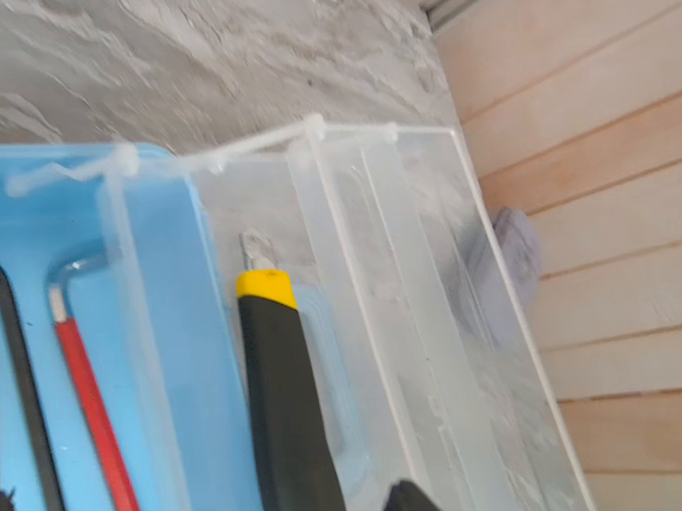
### How much further from the camera does the spot at pixel x=179, y=100 appear to be than the spot at pixel x=306, y=141? Report lengths in centimetres. Tell me briefly.
Looks like 11.2 centimeters.

### How far away from the viewer does the spot at pixel x=528, y=84 sit? Report lengths in centimetres. Tell me briefly.
Roughly 66.0 centimeters.

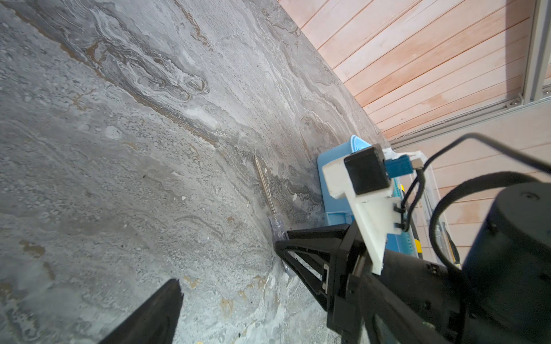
### How much further from the camera does the spot at pixel x=240, y=45 appear to be than the spot at pixel x=212, y=326? Report lengths in centimetres. Tell me briefly.
Looks like 11.2 centimeters.

### How far away from the viewer does the spot at pixel x=435, y=332 sit? Report lengths in centimetres. Tell me briefly.
Roughly 6.0 centimeters.

